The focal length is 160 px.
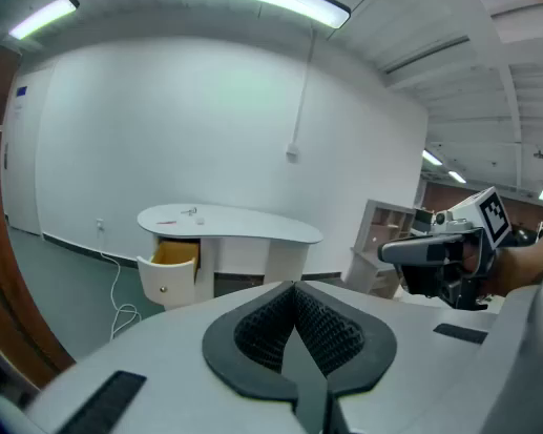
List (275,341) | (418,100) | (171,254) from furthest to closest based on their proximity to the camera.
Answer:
(418,100), (171,254), (275,341)

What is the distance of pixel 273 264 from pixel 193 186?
35.83 inches

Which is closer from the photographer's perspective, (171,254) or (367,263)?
(171,254)

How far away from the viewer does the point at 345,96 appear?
1.226 metres

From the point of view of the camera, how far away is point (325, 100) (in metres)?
1.219

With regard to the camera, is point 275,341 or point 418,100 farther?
point 418,100

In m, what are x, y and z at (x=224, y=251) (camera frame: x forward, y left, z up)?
(1.503, 0.453, -0.333)

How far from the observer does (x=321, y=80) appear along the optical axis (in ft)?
3.772

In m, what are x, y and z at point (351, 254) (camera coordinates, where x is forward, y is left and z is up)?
(1.814, -0.982, -0.487)

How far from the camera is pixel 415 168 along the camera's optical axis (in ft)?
5.381

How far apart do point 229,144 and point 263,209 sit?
634 millimetres

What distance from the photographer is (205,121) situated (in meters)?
1.135

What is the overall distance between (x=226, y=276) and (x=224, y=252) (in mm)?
280

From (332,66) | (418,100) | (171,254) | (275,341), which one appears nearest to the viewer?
(275,341)

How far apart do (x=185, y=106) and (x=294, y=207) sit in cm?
131.1

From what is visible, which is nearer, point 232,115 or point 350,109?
point 232,115

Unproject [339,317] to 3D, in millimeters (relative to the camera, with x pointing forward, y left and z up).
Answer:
(67, -32, -50)

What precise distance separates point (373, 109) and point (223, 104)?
5.110ft

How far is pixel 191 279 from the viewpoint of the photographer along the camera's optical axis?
2.182 ft

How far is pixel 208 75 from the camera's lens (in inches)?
39.73

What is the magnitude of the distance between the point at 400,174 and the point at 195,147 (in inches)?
91.80

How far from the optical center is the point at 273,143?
1282mm

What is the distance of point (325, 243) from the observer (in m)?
1.679
